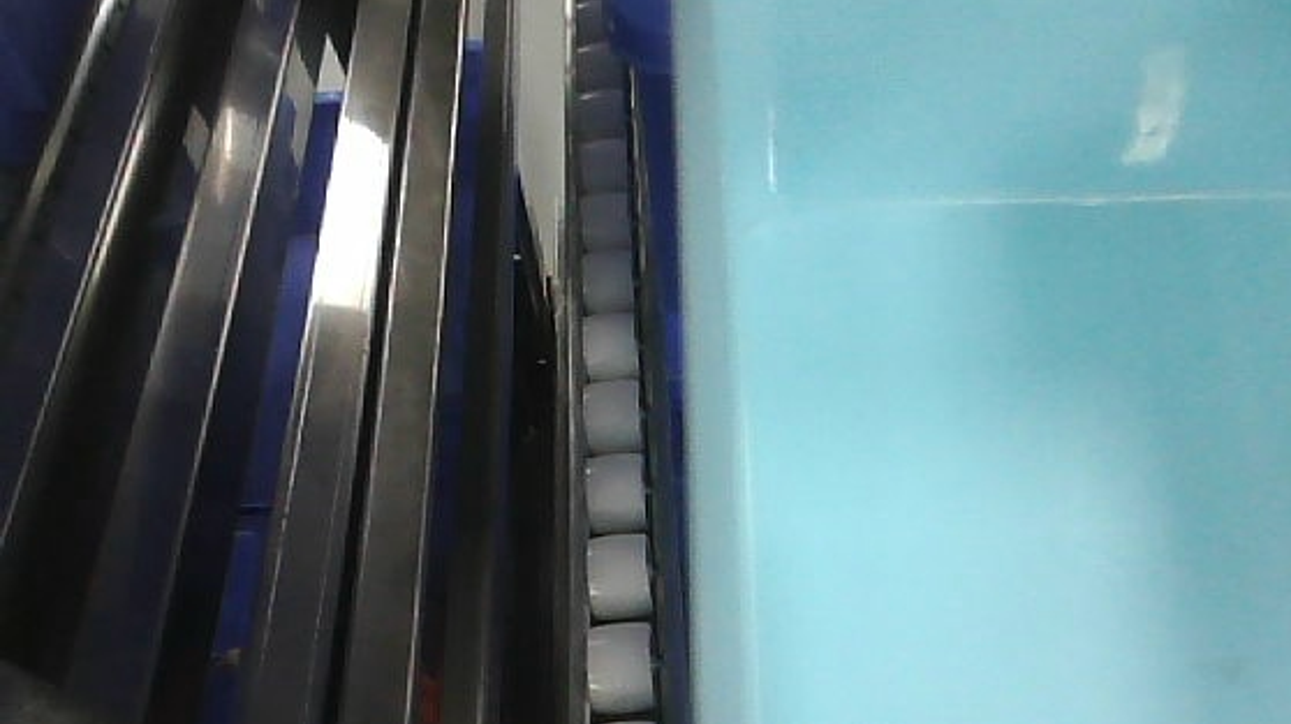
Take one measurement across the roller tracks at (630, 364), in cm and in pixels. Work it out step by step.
True span ≈ 3.5 cm
Edge pixels: (574, 365), (661, 364)
Span in the image = √((661 − 574)² + (365 − 364)²) = 87 px
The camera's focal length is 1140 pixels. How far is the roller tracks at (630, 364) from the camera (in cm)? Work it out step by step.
Distance from the camera = focal length × true span / span in the image = 1140 × 3.5 / 87 = 45.9 cm
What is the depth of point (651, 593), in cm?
39.9
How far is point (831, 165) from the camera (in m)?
0.234
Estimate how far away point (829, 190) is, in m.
0.236
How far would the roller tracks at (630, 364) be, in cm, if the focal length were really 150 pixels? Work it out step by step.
Distance from the camera = focal length × true span / span in the image = 150 × 3.5 / 87 = 6.0 cm
